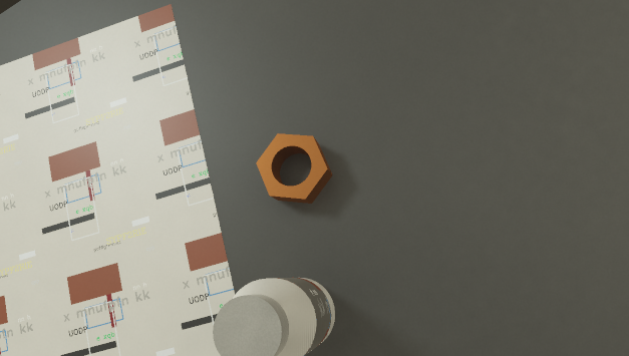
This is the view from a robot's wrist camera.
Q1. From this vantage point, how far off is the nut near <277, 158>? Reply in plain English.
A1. The image puts the nut near <277, 158> at a depth of 31.8 centimeters.

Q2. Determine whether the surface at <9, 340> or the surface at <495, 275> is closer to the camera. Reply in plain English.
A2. When the surface at <9, 340> and the surface at <495, 275> are compared by distance to the camera, the closer is the surface at <495, 275>.

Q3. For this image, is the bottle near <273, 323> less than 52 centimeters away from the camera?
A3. Yes.

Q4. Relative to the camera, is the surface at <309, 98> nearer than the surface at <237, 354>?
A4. No.

